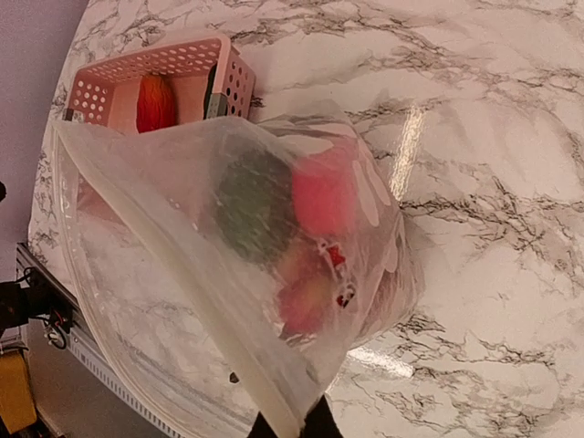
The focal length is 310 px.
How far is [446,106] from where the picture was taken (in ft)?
0.88

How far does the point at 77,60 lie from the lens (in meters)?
0.51

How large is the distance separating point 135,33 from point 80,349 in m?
0.59

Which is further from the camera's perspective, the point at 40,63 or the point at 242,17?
the point at 40,63

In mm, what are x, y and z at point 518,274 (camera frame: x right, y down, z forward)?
(226, 56, 242)

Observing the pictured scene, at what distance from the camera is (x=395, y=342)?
0.29 meters

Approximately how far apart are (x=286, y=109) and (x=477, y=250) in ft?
0.80

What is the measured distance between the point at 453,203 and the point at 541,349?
7.36 inches

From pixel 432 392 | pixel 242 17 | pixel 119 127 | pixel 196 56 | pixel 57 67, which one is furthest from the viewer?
pixel 57 67

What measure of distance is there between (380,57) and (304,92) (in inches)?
3.59

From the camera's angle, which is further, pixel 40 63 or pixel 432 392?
pixel 40 63

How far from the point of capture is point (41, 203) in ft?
1.79

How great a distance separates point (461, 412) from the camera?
0.26m

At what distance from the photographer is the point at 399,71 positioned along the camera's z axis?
0.28 metres

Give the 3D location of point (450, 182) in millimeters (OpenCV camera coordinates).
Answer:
(157, -32, 269)

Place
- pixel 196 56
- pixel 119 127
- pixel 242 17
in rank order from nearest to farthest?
pixel 196 56 < pixel 242 17 < pixel 119 127

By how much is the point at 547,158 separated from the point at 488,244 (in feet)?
0.35

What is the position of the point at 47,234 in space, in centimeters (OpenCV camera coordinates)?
(-49.6, 3.9, 53.1)

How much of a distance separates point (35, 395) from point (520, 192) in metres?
1.19

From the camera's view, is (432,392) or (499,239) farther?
(432,392)

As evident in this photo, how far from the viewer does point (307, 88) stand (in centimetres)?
32.1

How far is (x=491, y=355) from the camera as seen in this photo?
250mm

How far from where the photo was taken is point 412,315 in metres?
0.28
